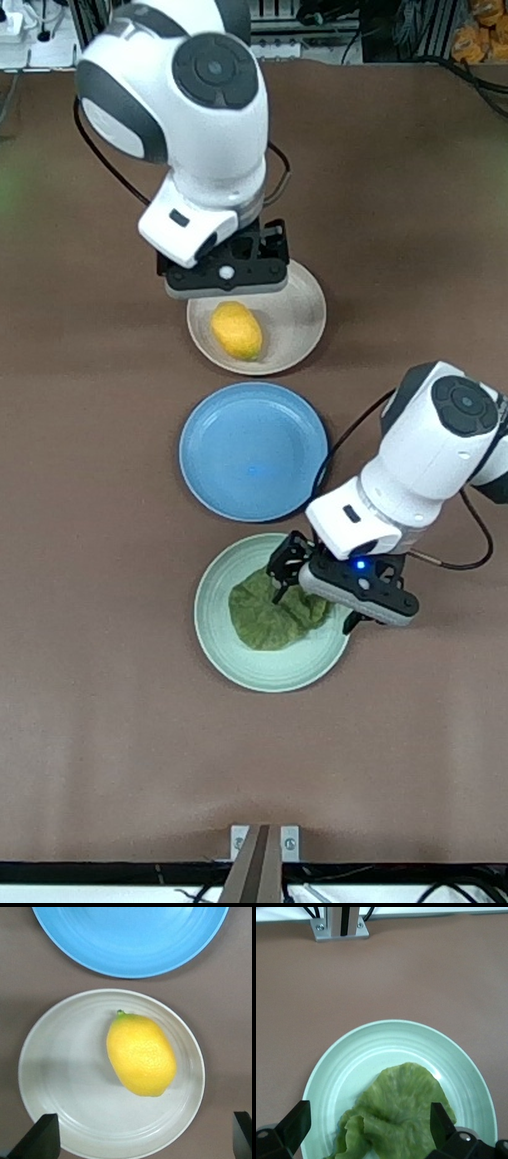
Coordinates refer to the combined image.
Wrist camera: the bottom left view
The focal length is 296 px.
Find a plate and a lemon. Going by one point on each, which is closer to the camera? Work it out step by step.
Plate: pixel (65, 1088), depth ≈ 33.2 cm
Lemon: pixel (141, 1054), depth ≈ 27.0 cm
Compare the depths: 27.0 < 33.2
Closer: lemon
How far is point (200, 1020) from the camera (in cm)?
32.8
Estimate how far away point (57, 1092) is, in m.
0.330
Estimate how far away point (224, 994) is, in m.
0.324
